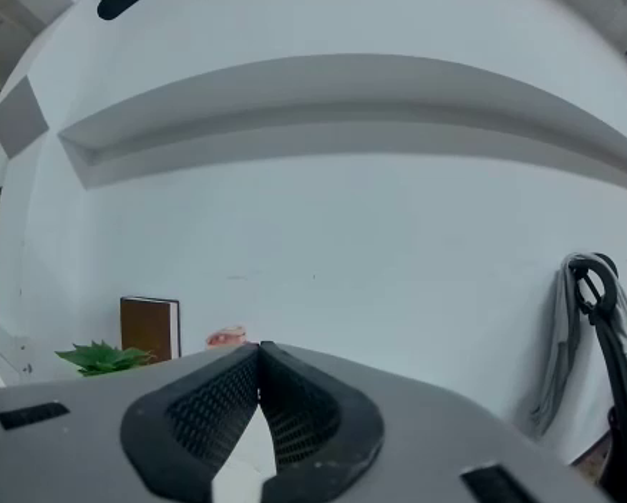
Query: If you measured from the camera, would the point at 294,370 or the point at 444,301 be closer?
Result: the point at 294,370
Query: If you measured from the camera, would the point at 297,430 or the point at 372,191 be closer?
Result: the point at 297,430
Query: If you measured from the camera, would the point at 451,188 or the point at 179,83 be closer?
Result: the point at 179,83
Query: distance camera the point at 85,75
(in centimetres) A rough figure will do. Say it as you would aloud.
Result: thirty-two centimetres
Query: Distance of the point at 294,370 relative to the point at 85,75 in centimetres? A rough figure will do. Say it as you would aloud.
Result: ninety-eight centimetres
